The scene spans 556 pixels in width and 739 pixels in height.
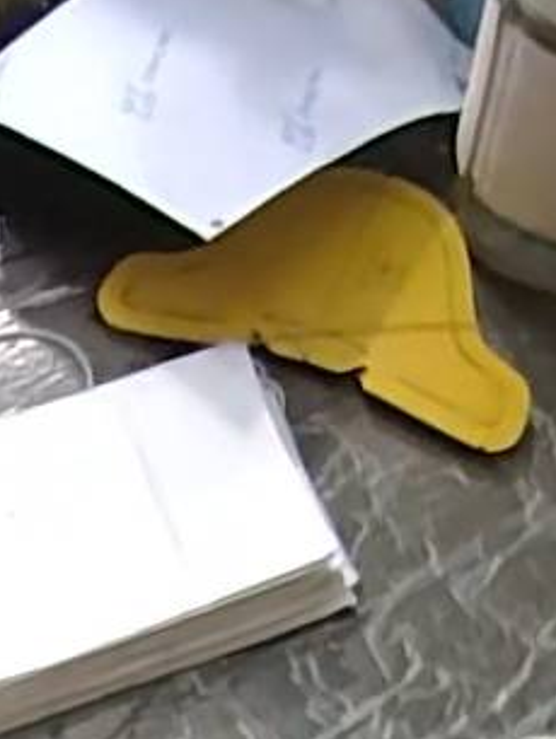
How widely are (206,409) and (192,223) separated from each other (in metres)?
0.058

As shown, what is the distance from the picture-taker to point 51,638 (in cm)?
40.6

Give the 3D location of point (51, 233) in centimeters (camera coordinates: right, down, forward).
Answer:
(-8.0, -4.8, 51.5)

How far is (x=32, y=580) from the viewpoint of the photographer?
41.9 centimetres

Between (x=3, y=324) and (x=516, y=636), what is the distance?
0.660 feet

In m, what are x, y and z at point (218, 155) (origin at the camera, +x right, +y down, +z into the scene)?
(-0.019, -0.067, 0.461)

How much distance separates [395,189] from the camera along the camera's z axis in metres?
0.520

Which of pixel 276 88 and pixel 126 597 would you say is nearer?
pixel 126 597

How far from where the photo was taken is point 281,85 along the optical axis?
49.3cm

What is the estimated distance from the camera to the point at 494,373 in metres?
0.485

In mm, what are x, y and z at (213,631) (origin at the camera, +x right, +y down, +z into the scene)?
(-19, 78, 429)

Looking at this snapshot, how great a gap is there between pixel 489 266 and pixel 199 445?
13.6 cm

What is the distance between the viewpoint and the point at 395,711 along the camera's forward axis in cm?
42.7

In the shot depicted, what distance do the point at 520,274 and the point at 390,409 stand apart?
7.7cm

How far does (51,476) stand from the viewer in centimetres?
43.8

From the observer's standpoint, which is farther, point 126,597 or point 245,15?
point 245,15

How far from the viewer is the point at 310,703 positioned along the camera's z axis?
0.426 metres

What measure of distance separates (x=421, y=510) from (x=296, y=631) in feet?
0.196

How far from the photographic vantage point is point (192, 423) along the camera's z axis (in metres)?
0.448

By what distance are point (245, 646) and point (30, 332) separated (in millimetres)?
137
